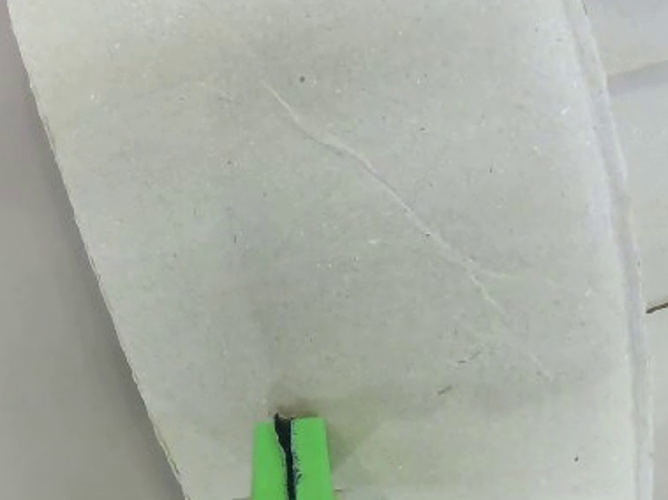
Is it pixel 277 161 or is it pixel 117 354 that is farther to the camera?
pixel 117 354

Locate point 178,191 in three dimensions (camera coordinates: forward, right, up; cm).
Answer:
(13.8, -3.4, 1.3)

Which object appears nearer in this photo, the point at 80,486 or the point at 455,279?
the point at 455,279

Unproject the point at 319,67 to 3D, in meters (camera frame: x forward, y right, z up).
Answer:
(0.129, -0.002, 0.038)

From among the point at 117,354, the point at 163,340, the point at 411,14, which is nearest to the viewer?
the point at 411,14

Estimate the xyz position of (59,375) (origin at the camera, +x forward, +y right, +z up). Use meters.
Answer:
(0.226, -0.105, -0.048)

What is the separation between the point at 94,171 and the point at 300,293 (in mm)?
55

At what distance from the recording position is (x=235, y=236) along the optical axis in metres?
0.140

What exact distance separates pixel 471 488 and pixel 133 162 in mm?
113

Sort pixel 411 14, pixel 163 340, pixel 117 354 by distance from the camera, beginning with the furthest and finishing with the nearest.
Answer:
1. pixel 117 354
2. pixel 163 340
3. pixel 411 14

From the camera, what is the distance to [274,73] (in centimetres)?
13.0

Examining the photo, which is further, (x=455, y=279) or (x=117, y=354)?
(x=117, y=354)

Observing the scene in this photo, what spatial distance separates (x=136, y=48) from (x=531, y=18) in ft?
0.277

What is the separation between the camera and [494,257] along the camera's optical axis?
138 mm

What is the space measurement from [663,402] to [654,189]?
0.094 meters

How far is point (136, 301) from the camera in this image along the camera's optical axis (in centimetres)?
14.6

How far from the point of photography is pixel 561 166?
0.434ft

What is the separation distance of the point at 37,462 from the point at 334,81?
200 mm

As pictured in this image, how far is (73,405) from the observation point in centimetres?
22.9

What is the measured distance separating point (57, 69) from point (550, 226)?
11.5 centimetres

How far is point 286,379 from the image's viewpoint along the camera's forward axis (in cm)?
14.7

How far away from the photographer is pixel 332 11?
126 millimetres

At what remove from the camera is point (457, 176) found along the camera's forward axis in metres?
0.134
